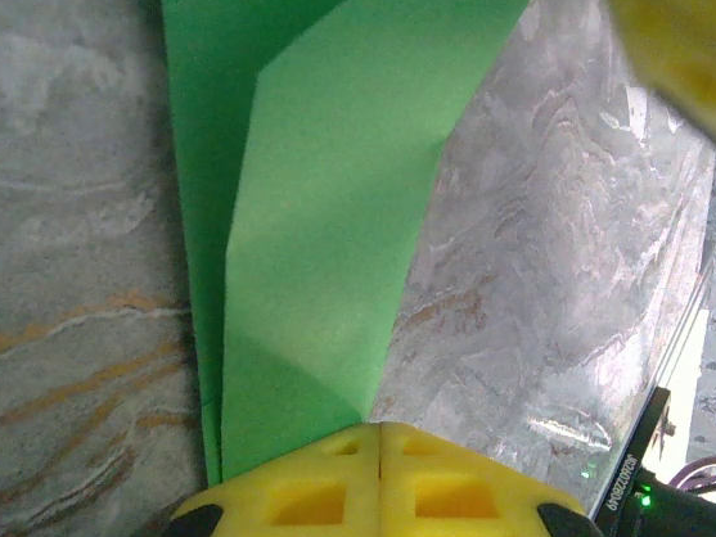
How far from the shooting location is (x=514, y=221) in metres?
0.131

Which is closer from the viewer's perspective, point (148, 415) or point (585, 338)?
point (148, 415)

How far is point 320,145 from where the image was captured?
0.072 m

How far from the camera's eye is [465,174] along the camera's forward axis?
0.109 m

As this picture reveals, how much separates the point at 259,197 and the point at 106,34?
2.5cm

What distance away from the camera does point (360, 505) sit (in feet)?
0.208

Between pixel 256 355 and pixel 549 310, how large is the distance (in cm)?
12.0

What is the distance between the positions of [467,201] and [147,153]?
0.238ft

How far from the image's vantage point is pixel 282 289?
7.3 cm

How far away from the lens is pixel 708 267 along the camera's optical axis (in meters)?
0.475

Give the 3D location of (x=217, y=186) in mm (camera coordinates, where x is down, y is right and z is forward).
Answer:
(-10, -17, 62)

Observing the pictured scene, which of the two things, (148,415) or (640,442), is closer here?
(148,415)

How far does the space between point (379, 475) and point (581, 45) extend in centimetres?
13.5

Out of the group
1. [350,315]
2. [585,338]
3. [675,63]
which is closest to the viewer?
[675,63]

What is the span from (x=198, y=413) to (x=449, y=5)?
7.3 centimetres

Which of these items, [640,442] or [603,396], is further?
[640,442]

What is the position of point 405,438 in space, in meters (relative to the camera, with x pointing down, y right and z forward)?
(0.028, 0.008, 0.083)

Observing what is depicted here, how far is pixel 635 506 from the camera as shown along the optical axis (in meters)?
0.292

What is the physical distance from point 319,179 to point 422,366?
0.177ft

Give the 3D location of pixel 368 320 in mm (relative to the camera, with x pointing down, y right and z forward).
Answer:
(9, 2, 89)

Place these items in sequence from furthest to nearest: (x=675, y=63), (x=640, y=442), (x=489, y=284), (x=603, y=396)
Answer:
(x=640, y=442) → (x=603, y=396) → (x=489, y=284) → (x=675, y=63)

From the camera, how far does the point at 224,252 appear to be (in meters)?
0.065

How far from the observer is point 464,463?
0.240 ft
